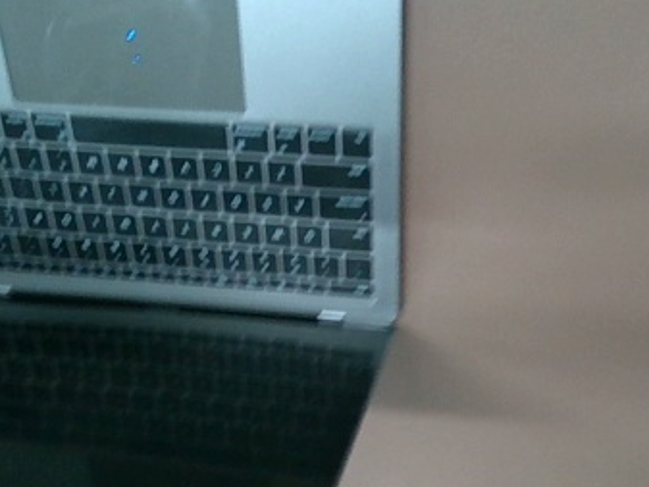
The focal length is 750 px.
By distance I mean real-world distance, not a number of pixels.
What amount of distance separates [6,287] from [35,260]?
0.106 ft

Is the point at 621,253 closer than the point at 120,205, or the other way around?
the point at 621,253

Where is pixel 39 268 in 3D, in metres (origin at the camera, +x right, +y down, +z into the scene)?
(-0.178, 0.018, 0.503)

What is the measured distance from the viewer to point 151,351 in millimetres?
437

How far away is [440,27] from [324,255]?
0.14 meters

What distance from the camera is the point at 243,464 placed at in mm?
328

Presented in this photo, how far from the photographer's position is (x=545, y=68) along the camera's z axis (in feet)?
1.28

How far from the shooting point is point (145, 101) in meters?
0.44

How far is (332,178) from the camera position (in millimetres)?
431

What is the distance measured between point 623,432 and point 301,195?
25.2cm

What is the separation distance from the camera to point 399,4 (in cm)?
38.9

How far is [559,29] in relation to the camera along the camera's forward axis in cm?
38.1

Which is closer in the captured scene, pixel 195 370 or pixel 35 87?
pixel 195 370

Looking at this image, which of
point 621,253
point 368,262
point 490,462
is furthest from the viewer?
point 490,462

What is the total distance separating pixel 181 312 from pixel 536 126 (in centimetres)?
24.6

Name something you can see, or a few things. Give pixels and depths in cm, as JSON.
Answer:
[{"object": "laptop", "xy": [160, 154], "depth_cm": 45.2}]

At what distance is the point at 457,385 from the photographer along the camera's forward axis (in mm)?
467

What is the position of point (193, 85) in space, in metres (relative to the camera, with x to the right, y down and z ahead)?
(-0.069, -0.085, 0.432)
